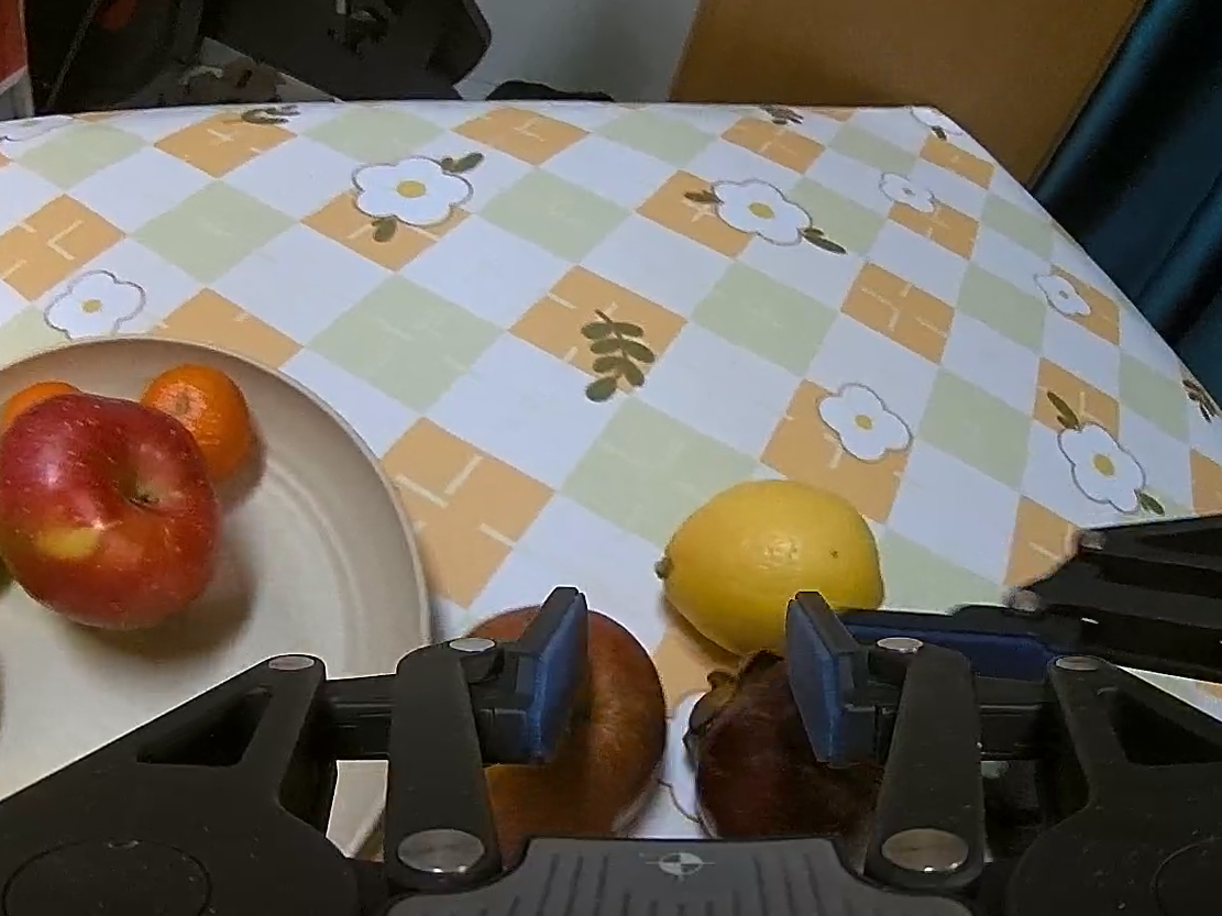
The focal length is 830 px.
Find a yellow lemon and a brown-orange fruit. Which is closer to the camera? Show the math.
Yellow lemon: pixel (772, 564), depth ≈ 21.9 cm
Brown-orange fruit: pixel (606, 743), depth ≈ 16.7 cm
Comparison: 16.7 < 21.9
Closer: brown-orange fruit
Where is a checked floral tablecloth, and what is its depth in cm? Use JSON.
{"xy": [523, 285], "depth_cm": 33.4}
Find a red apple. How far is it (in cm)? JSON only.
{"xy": [99, 511], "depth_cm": 15.5}
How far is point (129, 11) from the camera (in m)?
0.818
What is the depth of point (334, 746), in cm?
8.7
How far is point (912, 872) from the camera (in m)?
0.059
